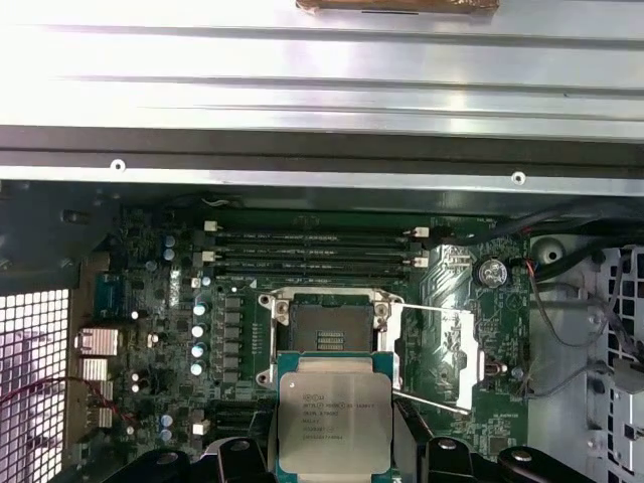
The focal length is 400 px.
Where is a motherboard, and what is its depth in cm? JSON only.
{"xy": [213, 289], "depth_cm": 28.2}
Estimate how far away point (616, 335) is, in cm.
27.6
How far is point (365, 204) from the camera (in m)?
0.260
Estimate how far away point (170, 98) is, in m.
0.275
